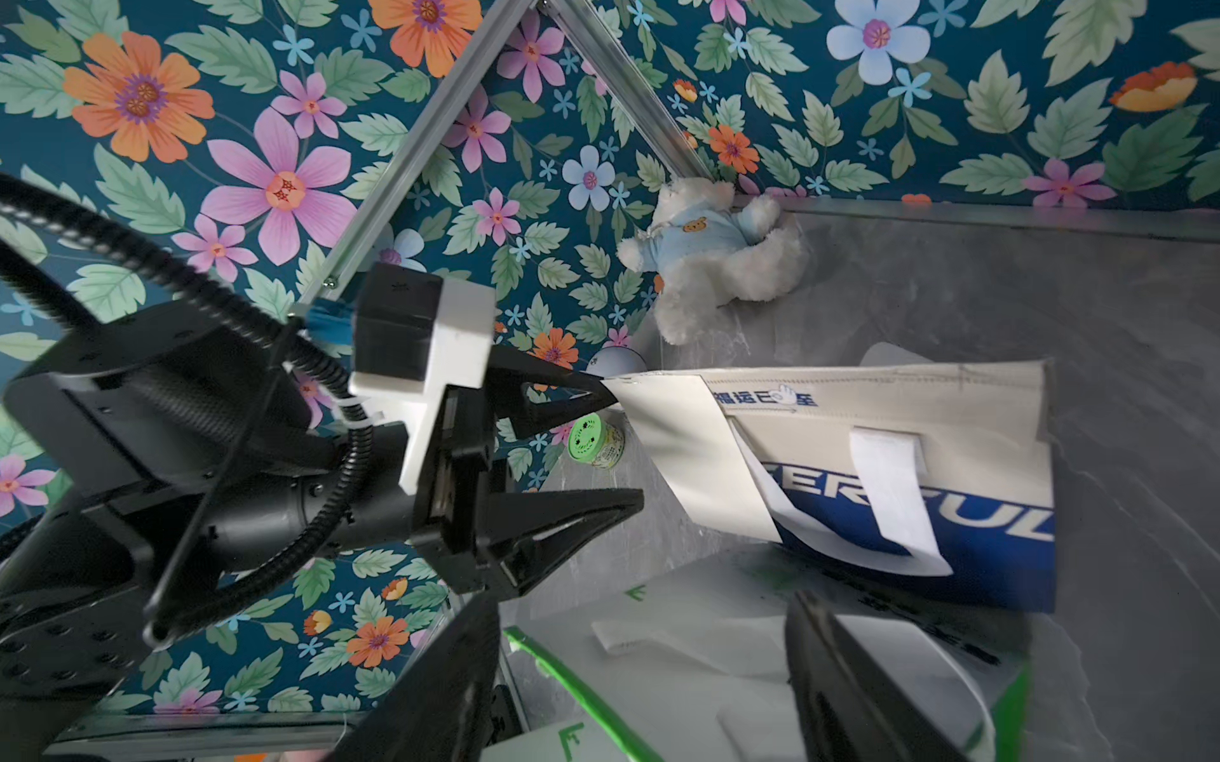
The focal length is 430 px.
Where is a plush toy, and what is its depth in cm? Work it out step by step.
Location: (722, 255)
Opposite edges: (660, 274), (779, 209)
Span in the image = √((779 - 660)² + (274 - 209)²) = 136 px
Real span ≈ 17.0 cm
Depth = focal length · real span / span in the image = 430 · 17.0 / 136 = 53.8 cm
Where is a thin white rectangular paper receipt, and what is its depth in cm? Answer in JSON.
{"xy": [675, 416], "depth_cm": 23.2}
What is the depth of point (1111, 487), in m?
0.290
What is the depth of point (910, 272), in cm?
44.3
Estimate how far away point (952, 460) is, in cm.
16.7
